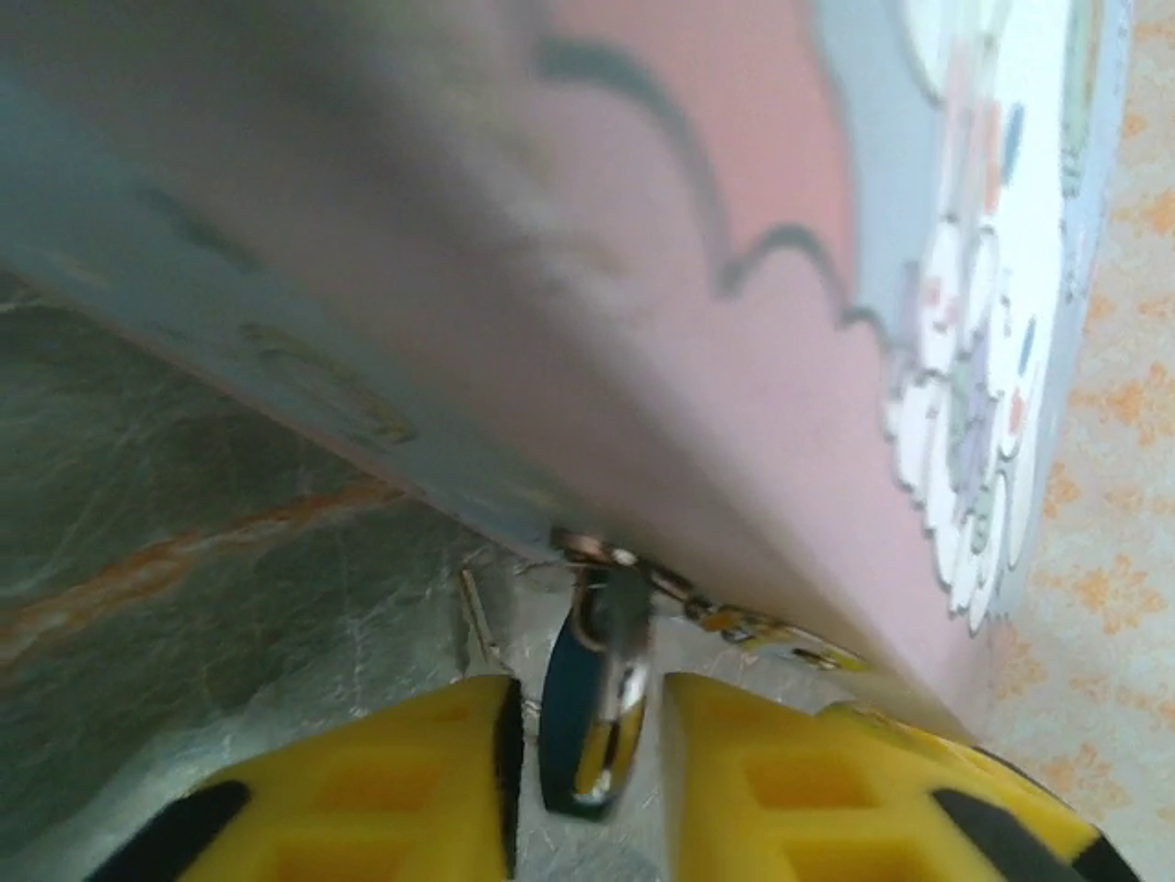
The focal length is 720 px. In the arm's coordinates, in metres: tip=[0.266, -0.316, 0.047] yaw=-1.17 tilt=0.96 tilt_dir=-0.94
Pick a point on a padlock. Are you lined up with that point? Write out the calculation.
Padlock: at (579, 721)
Spot straight below the gripper: (403, 628)
Offset right in the image: about -0.010 m (measured in the arm's xy plane; from this camera angle, the point appears right of the landing spot)
Offset up in the image: about 0.007 m (measured in the arm's xy plane; from this camera angle, the point appears below the landing spot)
Image right, in the arm's axes = (cos(yaw), sin(yaw)) = (cos(-1.17), sin(-1.17)) = (0.390, -0.921)
Image up, in the arm's axes = (-sin(yaw), cos(yaw)) = (0.921, 0.390)
Move = offset right * image right + offset up * image up = -0.010 * (0.390, -0.921) + 0.007 * (0.921, 0.390) = (0.003, 0.012) m
Goal = tip + move = (0.266, -0.316) + (0.003, 0.012) = (0.269, -0.304) m
Length of the move = sqrt(0.003^2 + 0.012^2) = 0.012 m
Lined up (within 0.02 m)? 0.012 < 0.02, so yes
